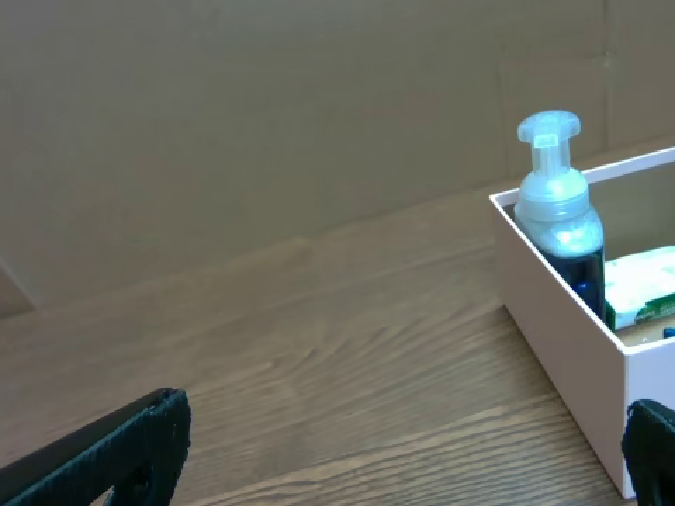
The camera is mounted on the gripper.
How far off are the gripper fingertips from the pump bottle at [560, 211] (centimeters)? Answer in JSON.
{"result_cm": 21.2}
